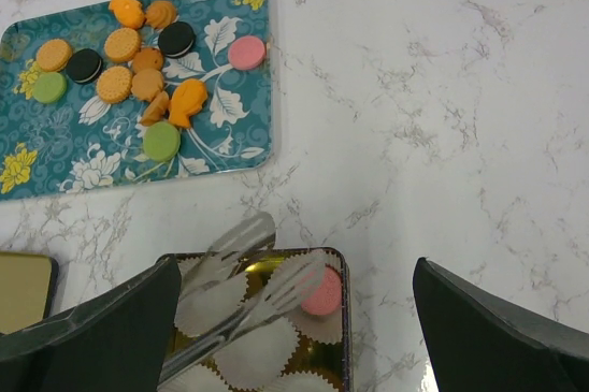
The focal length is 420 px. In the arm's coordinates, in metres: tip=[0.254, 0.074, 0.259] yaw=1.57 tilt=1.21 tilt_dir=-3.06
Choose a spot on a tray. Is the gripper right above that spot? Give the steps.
Tray: at (77, 144)
Going straight down, the gripper lands at: (357, 323)
Gap right in the picture: about -0.319 m
Gap up in the picture: about 0.215 m
Picture right, in the arm's axes = (cos(yaw), sin(yaw)) = (cos(1.57), sin(1.57)) = (0.001, 1.000)
Picture up, in the arm's axes = (-sin(yaw), cos(yaw)) = (-1.000, 0.001)
Move = gap right * picture right + gap up * picture up = -0.319 * (0.001, 1.000) + 0.215 * (-1.000, 0.001) = (-0.215, -0.319) m
Target = tip + move = (0.254, 0.074) + (-0.215, -0.319) = (0.039, -0.245) m
Length of the move = sqrt((-0.215)^2 + (-0.319)^2) = 0.385 m
Lined up (within 0.02 m)? 0.385 >= 0.02, so no
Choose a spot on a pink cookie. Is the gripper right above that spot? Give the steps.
Pink cookie: at (247, 51)
Going straight down, the gripper lands at: (357, 323)
Gap right in the picture: about -0.106 m
Gap up in the picture: about 0.304 m
Picture right, in the arm's axes = (cos(yaw), sin(yaw)) = (cos(1.57), sin(1.57)) = (0.001, 1.000)
Picture up, in the arm's axes = (-sin(yaw), cos(yaw)) = (-1.000, 0.001)
Move = gap right * picture right + gap up * picture up = -0.106 * (0.001, 1.000) + 0.304 * (-1.000, 0.001) = (-0.304, -0.106) m
Target = tip + move = (0.254, 0.074) + (-0.304, -0.106) = (-0.050, -0.032) m
Length of the move = sqrt((-0.304)^2 + (-0.106)^2) = 0.322 m
Lined up (within 0.02 m)? 0.322 >= 0.02, so no
